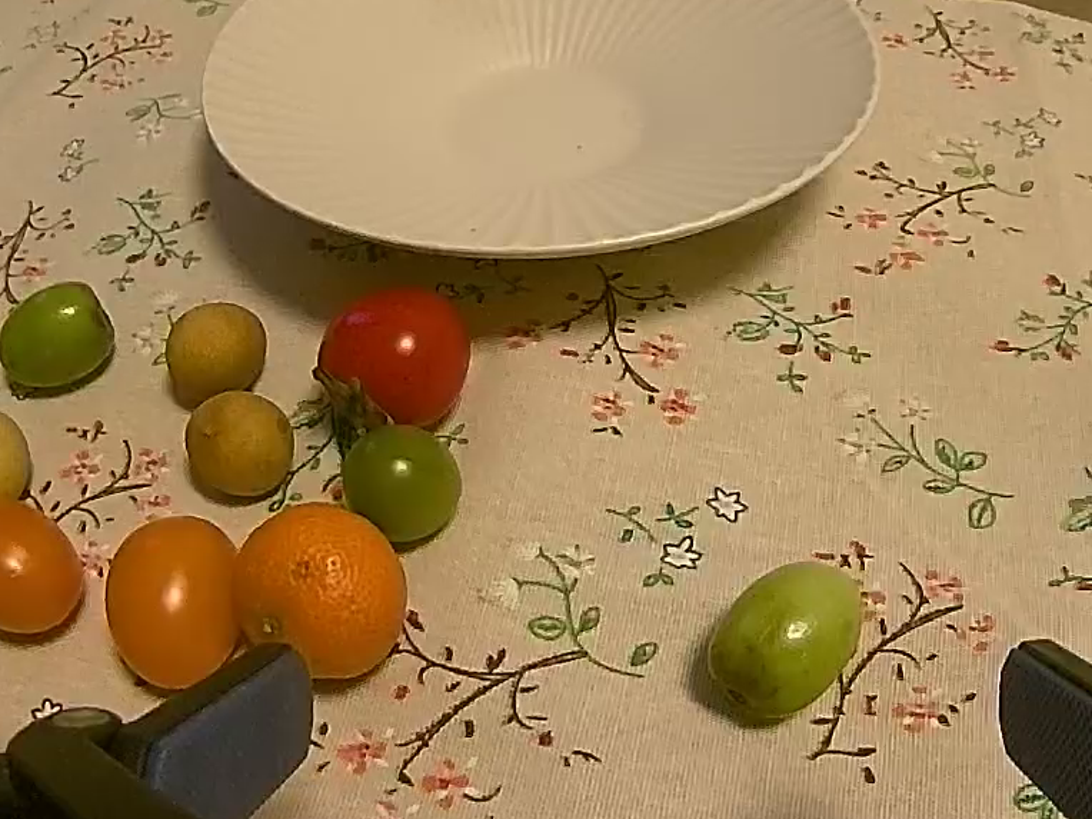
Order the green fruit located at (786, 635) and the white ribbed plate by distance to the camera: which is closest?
The green fruit.

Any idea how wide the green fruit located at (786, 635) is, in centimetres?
3.6 cm.

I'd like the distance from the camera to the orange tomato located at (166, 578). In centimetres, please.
20.9 cm.

